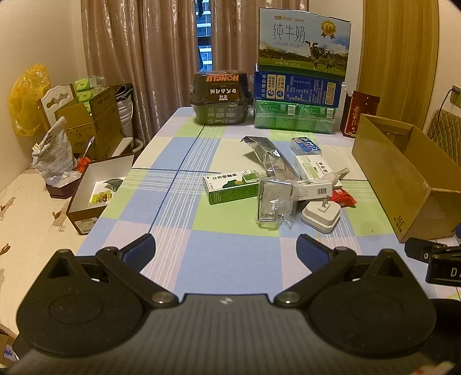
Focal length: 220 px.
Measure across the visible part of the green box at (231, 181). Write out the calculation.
Real size ≈ 6.1 cm
Opposite edges: (230, 171), (235, 200)
Size in the image = sqrt((235 - 230)^2 + (200 - 171)^2) = 29 px
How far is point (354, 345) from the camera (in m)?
0.035
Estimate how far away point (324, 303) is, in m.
0.054
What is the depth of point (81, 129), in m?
0.962
